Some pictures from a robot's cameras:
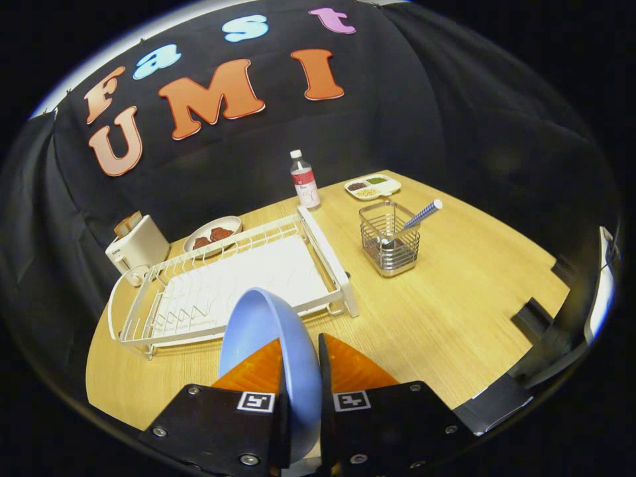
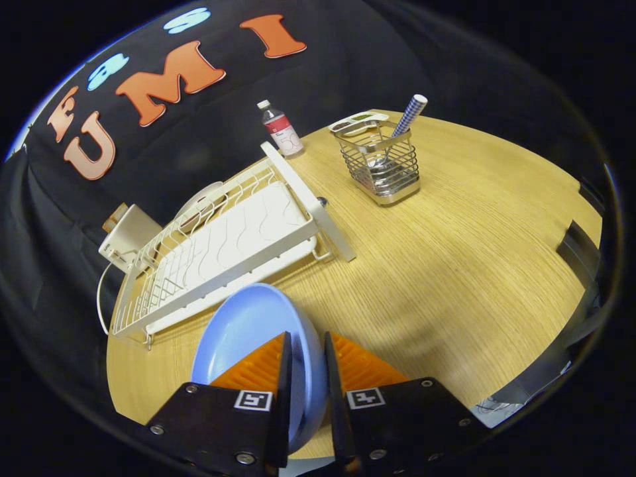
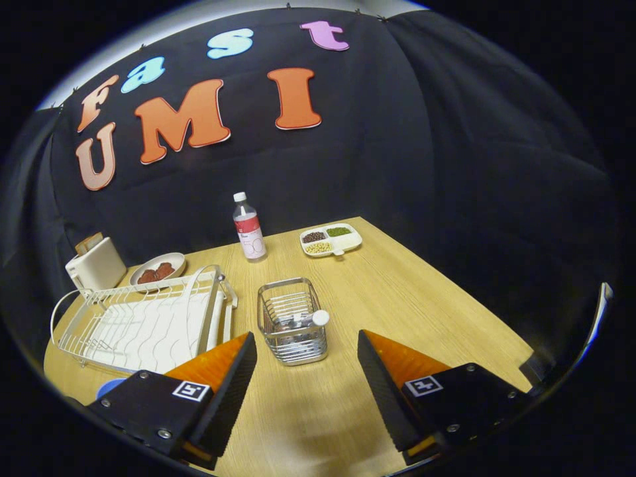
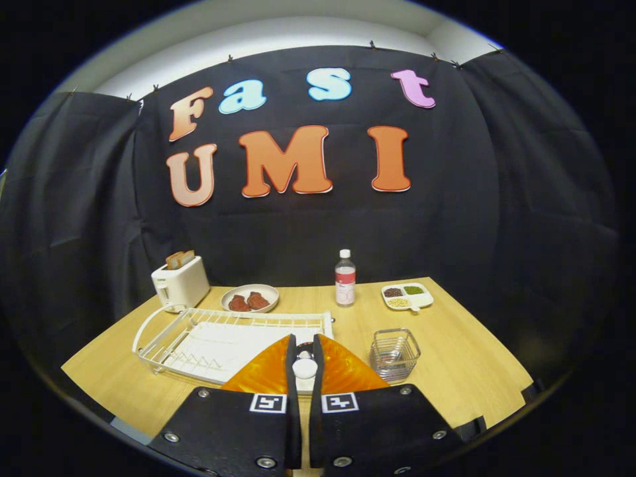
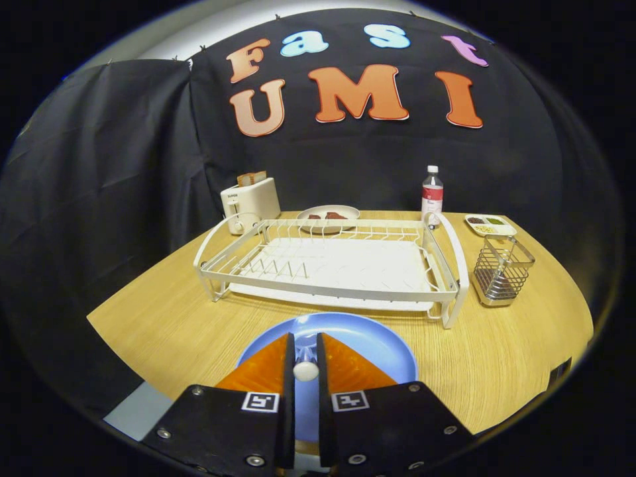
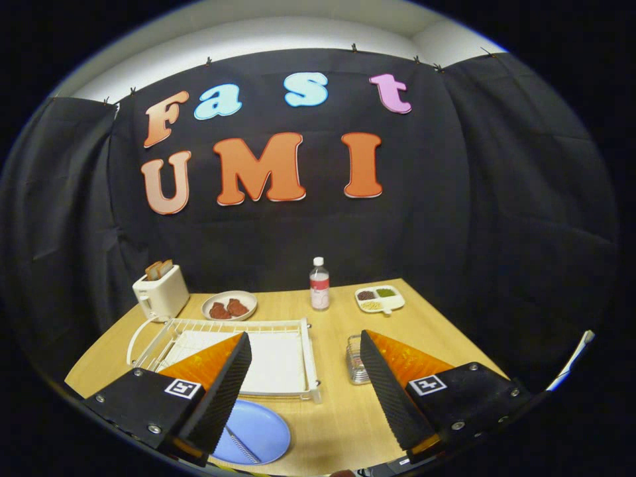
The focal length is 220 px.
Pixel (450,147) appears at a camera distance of 73.6 centimeters.
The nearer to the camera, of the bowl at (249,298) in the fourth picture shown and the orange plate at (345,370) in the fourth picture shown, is the orange plate.
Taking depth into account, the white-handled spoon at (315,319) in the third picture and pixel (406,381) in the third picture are 14.8 centimeters apart.
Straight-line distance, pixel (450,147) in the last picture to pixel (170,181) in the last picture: 120.9 centimeters.
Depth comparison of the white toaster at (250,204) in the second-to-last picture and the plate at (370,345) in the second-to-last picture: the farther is the white toaster.
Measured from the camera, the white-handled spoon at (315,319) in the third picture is 21.1 centimeters away.
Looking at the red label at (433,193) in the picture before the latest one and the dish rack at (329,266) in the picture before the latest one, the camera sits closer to the dish rack.
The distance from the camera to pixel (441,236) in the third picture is 79.2 centimeters.
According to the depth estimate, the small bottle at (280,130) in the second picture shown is 42.9 centimeters from the camera.
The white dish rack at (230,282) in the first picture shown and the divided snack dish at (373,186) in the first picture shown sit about 50.2 centimeters from each other.
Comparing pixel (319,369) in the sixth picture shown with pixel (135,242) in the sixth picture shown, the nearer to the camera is pixel (319,369) in the sixth picture shown.
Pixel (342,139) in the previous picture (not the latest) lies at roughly 72.4 centimeters from the camera.
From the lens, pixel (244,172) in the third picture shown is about 63.9 centimeters away.
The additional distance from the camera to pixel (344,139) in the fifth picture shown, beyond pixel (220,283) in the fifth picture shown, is 35.2 centimeters.
